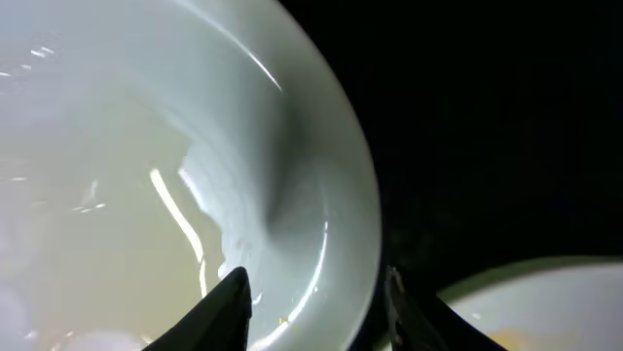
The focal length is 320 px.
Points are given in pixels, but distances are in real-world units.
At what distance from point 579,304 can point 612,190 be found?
48mm

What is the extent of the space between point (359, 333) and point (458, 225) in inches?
2.36

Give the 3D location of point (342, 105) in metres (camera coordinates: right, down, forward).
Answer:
(0.011, -0.022, 0.103)

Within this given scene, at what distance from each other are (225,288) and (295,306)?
5.7cm

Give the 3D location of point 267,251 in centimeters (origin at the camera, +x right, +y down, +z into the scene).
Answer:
(-1.6, 2.9, 11.9)

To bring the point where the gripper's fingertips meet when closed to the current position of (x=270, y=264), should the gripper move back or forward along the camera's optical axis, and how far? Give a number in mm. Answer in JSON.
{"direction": "forward", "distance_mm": 26}

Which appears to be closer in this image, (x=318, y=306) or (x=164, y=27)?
(x=164, y=27)

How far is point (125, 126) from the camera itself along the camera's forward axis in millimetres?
102

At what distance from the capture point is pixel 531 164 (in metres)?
0.114

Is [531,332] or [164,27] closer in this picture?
[164,27]

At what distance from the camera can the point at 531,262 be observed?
12.6cm

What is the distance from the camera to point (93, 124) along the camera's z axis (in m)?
0.101

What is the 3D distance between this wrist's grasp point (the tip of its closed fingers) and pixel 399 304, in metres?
0.028

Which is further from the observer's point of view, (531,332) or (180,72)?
(531,332)

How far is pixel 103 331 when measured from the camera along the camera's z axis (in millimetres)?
127

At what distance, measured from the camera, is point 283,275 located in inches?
4.83

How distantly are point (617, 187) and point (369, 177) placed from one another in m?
0.096

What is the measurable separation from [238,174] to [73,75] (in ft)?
0.190

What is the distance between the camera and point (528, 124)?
0.109m

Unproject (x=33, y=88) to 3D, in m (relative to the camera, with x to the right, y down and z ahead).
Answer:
(-0.085, -0.026, 0.096)

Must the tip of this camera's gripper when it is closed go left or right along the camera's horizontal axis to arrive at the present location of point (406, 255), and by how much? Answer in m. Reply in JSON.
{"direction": "right", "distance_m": 0.039}

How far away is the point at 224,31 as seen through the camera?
94 mm

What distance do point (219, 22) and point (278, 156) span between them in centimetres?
4.4

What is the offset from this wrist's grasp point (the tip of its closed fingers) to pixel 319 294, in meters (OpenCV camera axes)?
(0.005, 0.013, 0.032)

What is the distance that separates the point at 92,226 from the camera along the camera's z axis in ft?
0.368
